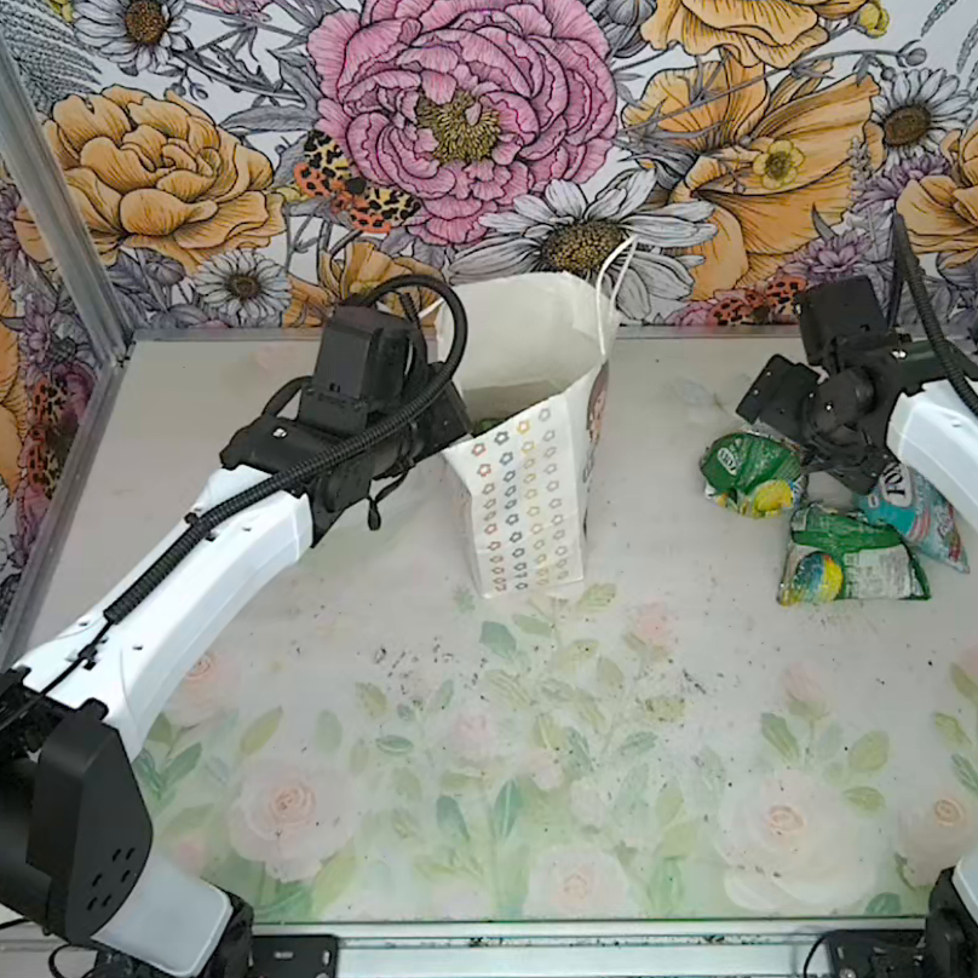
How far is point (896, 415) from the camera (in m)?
0.637
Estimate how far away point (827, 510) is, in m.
0.988
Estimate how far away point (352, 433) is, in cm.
63.3
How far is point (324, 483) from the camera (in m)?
0.582
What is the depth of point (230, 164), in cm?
108.3
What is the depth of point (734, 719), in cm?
90.6
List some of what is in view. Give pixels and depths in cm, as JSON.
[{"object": "green snack packet", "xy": [876, 564], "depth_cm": 95.5}]
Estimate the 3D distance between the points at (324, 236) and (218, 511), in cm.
68.7
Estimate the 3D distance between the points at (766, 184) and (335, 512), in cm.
73.0
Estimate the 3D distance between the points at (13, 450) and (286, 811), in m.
0.518
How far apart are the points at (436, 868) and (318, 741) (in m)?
0.167
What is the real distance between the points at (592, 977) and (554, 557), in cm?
37.2
